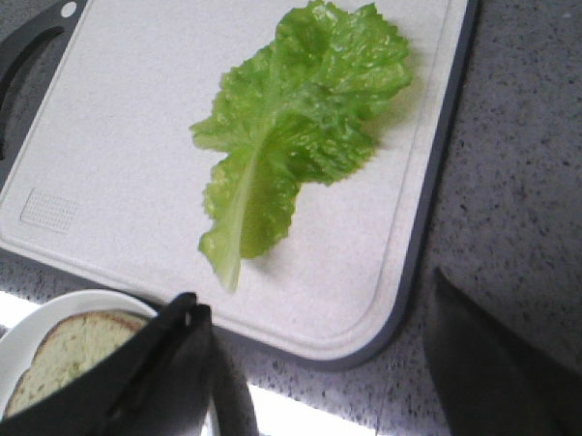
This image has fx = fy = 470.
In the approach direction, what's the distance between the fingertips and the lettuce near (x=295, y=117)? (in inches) 6.0 in
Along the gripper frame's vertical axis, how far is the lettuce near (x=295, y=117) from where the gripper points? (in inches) up 0.8 in
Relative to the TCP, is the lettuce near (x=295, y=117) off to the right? no
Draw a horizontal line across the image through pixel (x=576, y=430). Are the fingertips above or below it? above
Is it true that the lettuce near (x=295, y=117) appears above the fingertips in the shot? yes
